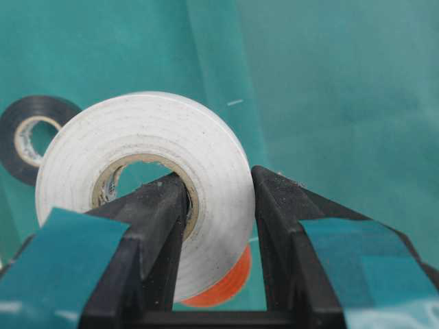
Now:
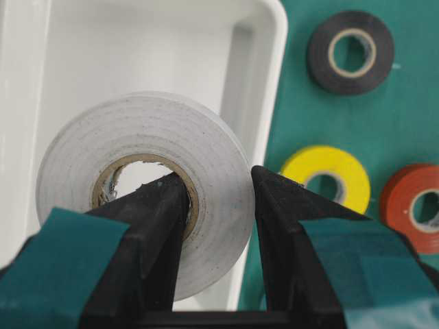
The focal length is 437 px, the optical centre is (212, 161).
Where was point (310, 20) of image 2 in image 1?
out of view
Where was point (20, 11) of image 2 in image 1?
out of view
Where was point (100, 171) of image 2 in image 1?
moved
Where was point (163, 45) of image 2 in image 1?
out of view
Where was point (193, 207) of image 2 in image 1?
moved
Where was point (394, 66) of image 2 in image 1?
hidden
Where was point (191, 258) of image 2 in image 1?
moved
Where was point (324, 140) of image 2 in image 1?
hidden
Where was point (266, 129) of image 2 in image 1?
out of view
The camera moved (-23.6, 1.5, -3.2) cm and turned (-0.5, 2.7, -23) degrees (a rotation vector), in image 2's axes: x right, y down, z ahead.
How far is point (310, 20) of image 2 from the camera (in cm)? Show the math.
Match in image 1: out of view, so can't triangulate
Depth ≈ 36.2 cm
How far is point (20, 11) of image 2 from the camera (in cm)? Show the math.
Match in image 1: out of view, so can't triangulate
Depth ≈ 34.3 cm
